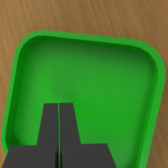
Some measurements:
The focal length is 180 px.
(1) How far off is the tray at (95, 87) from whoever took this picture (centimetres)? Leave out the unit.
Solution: 15.7
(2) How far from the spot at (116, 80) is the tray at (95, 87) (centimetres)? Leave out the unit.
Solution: 1.8
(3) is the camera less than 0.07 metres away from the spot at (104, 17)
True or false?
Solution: false
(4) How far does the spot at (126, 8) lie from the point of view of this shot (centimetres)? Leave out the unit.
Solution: 15.5
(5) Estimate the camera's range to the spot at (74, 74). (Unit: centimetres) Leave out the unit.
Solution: 16.1
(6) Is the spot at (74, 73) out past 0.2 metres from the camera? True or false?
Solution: false
